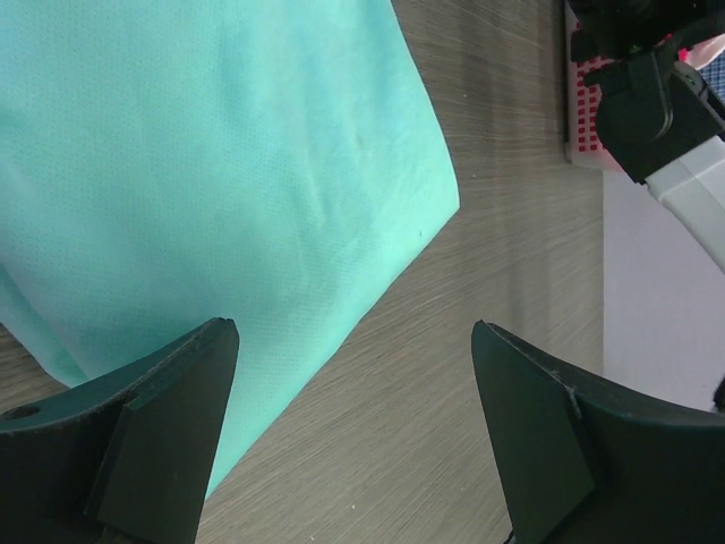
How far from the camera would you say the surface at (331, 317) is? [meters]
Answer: 0.193
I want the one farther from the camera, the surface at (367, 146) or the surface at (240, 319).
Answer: surface at (367, 146)
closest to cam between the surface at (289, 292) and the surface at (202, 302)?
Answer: surface at (202, 302)
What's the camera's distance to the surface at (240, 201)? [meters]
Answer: 0.164
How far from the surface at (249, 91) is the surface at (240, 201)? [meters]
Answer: 0.041
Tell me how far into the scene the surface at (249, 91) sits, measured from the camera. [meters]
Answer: 0.165
